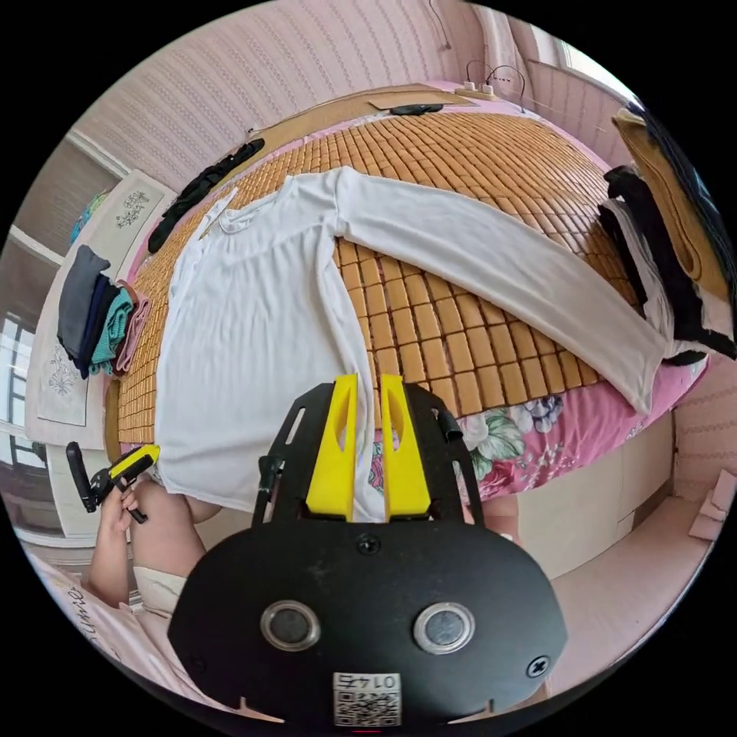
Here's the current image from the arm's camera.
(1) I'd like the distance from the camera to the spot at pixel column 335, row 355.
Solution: 23.9 centimetres
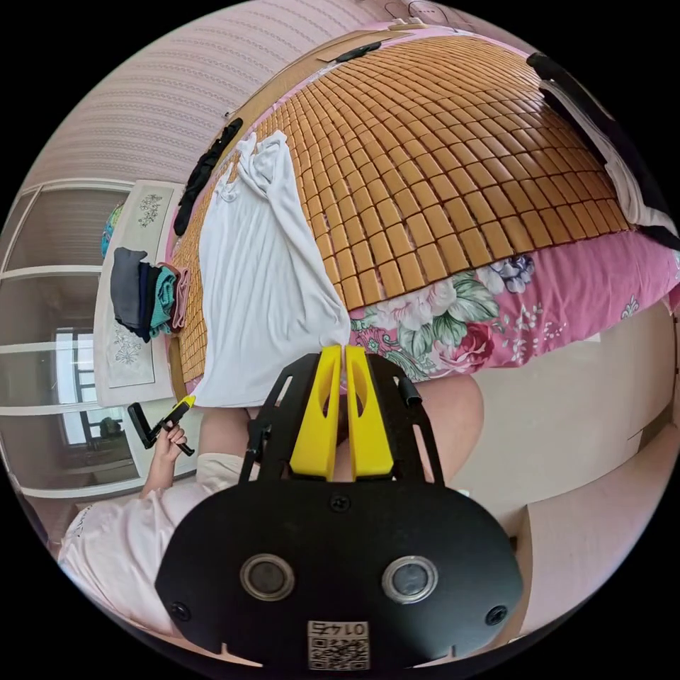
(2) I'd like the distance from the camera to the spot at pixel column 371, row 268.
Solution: 20.0 centimetres
